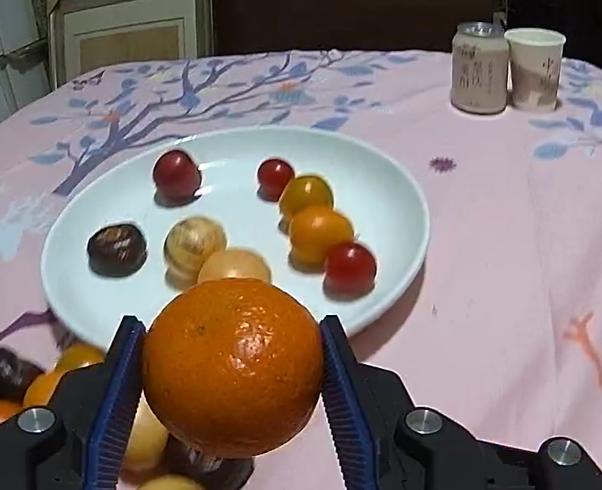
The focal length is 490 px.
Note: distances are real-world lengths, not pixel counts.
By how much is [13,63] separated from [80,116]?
1.16m

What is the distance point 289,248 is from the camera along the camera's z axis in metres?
0.33

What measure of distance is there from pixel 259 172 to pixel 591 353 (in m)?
0.27

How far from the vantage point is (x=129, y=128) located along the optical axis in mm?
527

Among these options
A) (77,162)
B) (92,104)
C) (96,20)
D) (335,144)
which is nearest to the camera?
(335,144)

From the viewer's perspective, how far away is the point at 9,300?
0.997 feet

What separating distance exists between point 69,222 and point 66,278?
0.188 feet

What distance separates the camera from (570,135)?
437 millimetres

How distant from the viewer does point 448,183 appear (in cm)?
39.1

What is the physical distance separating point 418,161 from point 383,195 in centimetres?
10.1

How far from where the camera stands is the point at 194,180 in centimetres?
36.9

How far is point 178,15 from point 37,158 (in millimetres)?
1040

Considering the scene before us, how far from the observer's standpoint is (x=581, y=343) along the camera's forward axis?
235 millimetres

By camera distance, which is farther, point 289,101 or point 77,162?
point 289,101

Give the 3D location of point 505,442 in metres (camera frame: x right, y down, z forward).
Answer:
(0.097, 0.092, 0.200)

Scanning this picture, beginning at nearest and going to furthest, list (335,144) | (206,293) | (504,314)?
(206,293) < (504,314) < (335,144)

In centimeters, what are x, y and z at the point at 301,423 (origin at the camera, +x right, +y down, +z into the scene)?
(0.1, 4.2, 11.0)

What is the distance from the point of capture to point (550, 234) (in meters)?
0.32

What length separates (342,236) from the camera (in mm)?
295

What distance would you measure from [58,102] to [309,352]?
0.67 meters

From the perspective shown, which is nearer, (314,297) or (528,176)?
(314,297)

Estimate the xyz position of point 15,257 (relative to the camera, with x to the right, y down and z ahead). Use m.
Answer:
(-0.227, 0.014, 0.344)

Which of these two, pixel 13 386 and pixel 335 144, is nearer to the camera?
pixel 13 386
